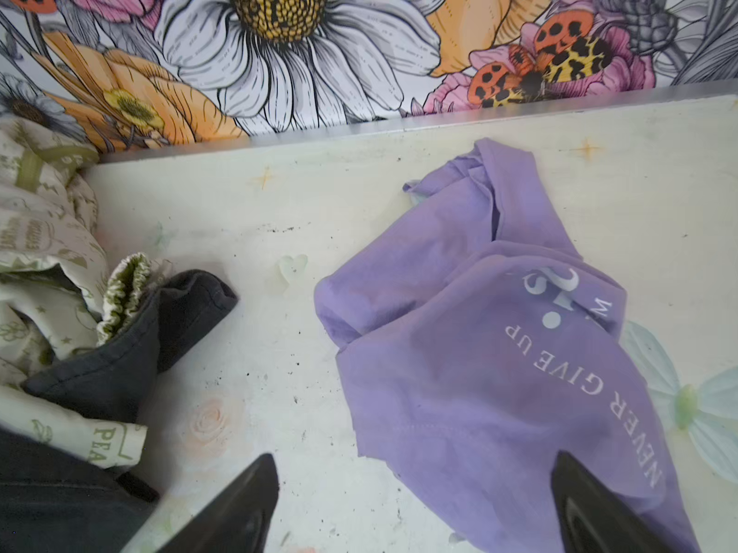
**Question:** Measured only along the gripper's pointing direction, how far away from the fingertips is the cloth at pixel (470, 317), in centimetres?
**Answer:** about 9.5 centimetres

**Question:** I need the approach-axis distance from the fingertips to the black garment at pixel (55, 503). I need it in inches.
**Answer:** about 2.7 inches

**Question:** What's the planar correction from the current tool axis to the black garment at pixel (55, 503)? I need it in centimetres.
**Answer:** left: 24.5 centimetres, down: 12.8 centimetres

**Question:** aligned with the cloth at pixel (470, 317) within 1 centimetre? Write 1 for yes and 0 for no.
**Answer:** 0

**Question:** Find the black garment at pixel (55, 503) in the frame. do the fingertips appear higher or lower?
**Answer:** higher

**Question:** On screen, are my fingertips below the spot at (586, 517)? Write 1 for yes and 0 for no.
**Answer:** 0

